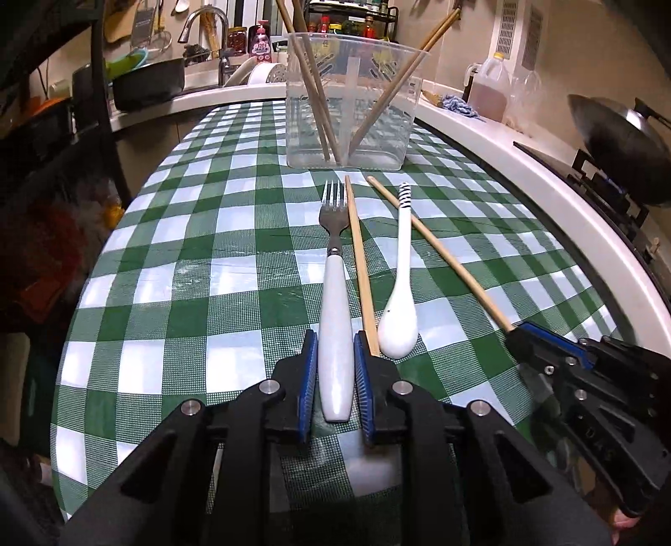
What depth would a depth sensor at the camera report for point column 522, row 271? 185 mm
camera to point column 269, row 361 distance pls 119 mm
camera to point column 155, row 152 distance pls 548 mm
Roughly how far is point column 522, row 271 from point column 480, row 234 in the actual scene? 54 mm
whether point column 480, row 234 is farther from the viewer than point column 138, row 179
True or false? false
Checking: how far is point column 392, row 229 from point column 269, row 361? 135 mm
Which is the more distant of point column 251, row 123 and point column 392, row 229? point column 251, row 123
